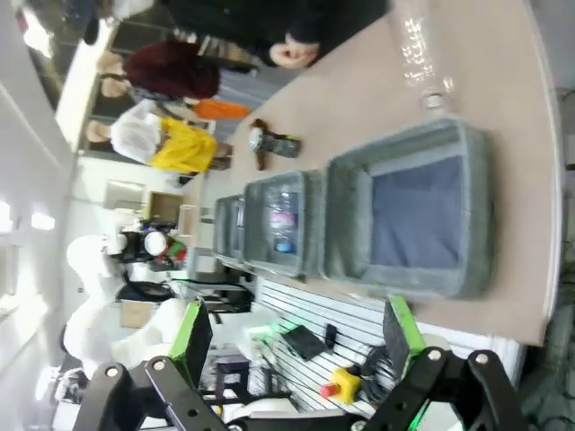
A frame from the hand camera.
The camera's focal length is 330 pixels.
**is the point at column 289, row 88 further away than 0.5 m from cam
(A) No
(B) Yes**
B

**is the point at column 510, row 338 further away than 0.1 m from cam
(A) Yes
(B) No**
A

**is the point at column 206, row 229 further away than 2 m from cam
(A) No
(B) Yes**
B

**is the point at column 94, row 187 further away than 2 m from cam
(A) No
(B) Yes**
B

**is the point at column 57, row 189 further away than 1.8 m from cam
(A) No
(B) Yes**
B

